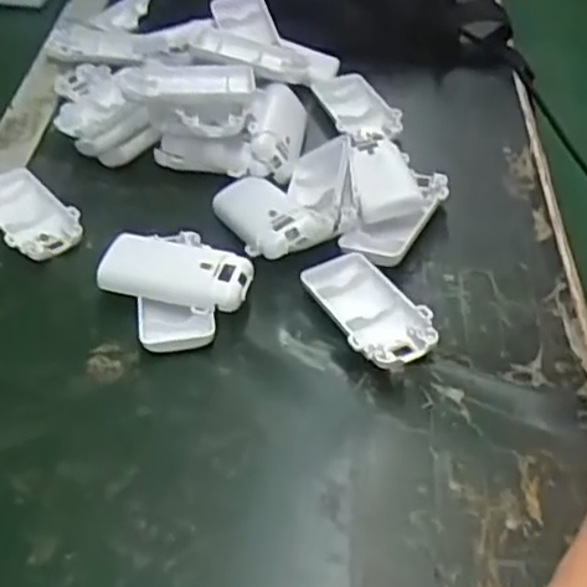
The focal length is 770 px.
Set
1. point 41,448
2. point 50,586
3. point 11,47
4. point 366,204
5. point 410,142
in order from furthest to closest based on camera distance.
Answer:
1. point 11,47
2. point 410,142
3. point 366,204
4. point 41,448
5. point 50,586

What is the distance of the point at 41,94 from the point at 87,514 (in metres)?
0.431

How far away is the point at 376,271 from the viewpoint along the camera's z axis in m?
0.492

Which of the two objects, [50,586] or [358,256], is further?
[358,256]

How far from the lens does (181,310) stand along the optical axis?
469 millimetres

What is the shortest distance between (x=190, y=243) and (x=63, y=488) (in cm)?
18.4

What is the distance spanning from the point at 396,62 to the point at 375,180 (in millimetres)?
271

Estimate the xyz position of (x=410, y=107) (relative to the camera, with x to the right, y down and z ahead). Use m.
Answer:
(0.102, -0.164, 0.677)

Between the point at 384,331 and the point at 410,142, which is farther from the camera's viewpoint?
the point at 410,142

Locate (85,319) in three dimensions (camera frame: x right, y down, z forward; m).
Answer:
(-0.133, 0.017, 0.483)

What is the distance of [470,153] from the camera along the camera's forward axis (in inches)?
27.60

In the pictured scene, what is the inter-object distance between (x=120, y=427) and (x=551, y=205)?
342mm

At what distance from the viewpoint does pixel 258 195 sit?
20.72 inches

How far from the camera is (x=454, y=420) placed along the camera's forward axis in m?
0.422

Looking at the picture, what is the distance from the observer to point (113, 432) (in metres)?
0.425

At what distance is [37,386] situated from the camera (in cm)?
45.1

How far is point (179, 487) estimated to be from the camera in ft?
1.304

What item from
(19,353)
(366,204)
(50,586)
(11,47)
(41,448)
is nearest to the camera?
(50,586)

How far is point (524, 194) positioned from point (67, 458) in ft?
1.206

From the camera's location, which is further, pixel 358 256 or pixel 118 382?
pixel 358 256

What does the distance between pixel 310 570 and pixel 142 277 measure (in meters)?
0.208

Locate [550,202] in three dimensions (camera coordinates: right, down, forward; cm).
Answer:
(18.8, -6.6, 56.7)

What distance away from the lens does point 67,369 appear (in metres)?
0.460
